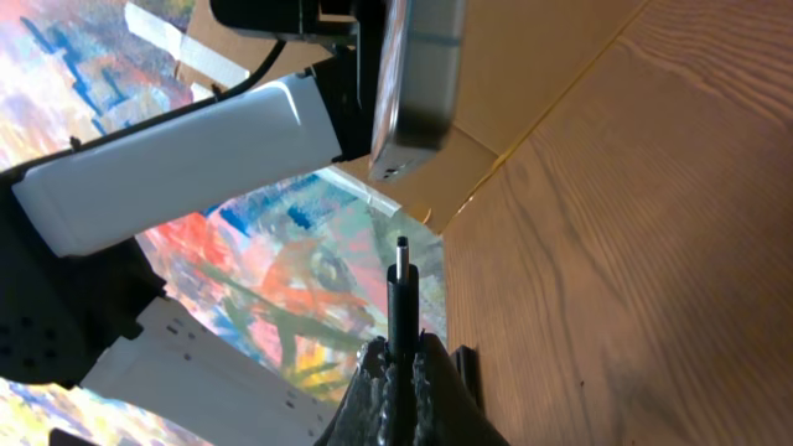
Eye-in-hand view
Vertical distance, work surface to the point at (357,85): 30 cm.
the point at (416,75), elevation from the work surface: 30 cm.
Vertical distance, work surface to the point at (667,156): 0 cm.
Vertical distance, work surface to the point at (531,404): 0 cm.
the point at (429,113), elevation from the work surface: 29 cm.
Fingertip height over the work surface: 26 cm.
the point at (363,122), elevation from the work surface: 29 cm.
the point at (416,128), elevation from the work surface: 29 cm.
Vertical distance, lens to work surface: 30 cm.
